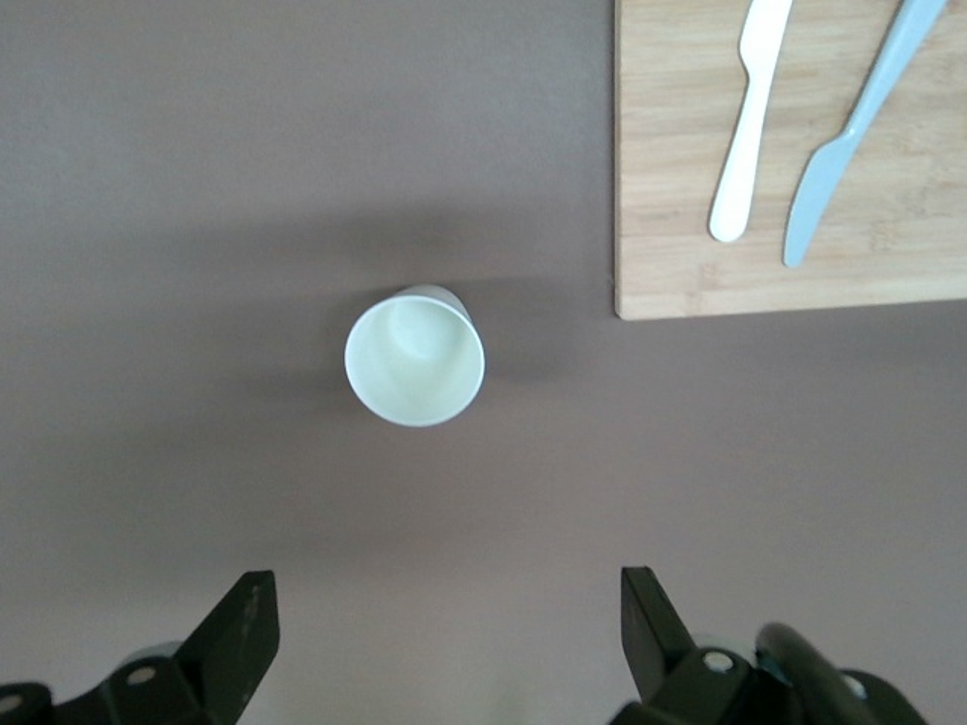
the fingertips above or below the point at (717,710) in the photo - Above
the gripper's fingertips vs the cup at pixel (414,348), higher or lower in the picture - Lower
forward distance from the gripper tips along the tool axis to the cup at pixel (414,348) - 9.4 inches
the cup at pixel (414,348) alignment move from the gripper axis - Left 1.4 inches, then up 1.7 inches
